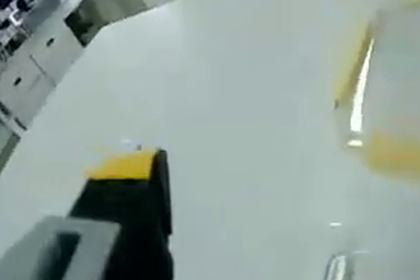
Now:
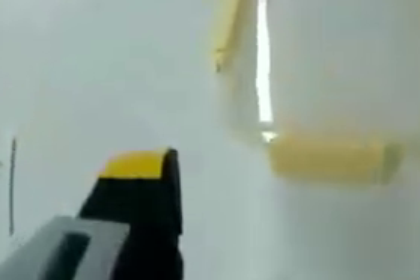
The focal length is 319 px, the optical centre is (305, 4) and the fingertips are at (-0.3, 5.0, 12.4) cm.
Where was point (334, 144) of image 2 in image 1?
[401, 149]
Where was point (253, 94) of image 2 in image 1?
[350, 115]
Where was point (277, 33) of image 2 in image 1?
[375, 85]
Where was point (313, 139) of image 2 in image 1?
[387, 145]
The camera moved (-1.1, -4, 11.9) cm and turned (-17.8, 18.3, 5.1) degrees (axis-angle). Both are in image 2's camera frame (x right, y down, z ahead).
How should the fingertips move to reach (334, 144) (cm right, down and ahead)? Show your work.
Match in image 1: (401, 149)
Lens distortion: too large to triangulate
Depth: about 16.2 cm
Right of the camera: about 1.6 cm
Down from the camera: about 7.7 cm
From the fingertips = (right, down, depth) - fingertips = (1.6, 7.7, 16.2) - (-0.3, 5.0, 12.4) = (1.9, 2.7, 3.8) cm
Is that point where the fingertips would close? no
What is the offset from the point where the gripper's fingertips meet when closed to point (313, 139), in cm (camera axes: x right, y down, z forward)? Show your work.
Match in image 1: (387, 145)
Lens distortion: too large to triangulate
Depth: about 16.7 cm
Right of the camera: about 0.5 cm
Down from the camera: about 7.5 cm
From the fingertips = (right, down, depth) - fingertips = (0.5, 7.5, 16.7) - (-0.3, 5.0, 12.4) = (0.8, 2.5, 4.3) cm
Is that point where the fingertips would close? no
